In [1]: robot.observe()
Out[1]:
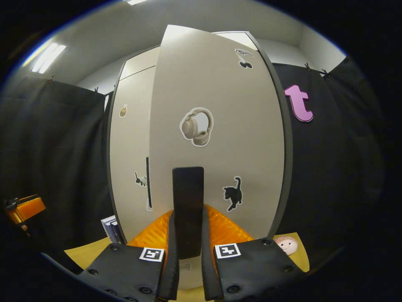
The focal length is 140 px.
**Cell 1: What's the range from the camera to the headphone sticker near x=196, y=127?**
19.0 centimetres

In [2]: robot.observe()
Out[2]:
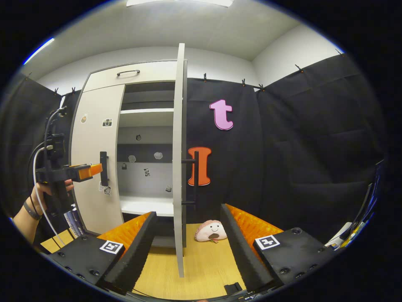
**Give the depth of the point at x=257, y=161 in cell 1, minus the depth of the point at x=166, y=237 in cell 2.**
-40.9 centimetres

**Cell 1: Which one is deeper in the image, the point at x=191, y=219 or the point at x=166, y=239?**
the point at x=191, y=219

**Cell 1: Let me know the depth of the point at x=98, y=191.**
81.2 centimetres

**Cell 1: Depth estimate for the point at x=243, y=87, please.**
22.6 centimetres

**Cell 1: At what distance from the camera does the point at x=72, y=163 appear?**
67.1 centimetres

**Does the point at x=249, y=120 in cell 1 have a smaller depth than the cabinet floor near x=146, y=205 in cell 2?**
yes

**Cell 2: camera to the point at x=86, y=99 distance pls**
43.6 centimetres

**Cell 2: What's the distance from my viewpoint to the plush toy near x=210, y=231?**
74.2 centimetres

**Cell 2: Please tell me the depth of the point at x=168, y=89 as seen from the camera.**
60.1 centimetres

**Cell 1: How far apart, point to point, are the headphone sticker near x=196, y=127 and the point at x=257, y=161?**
12.5 centimetres

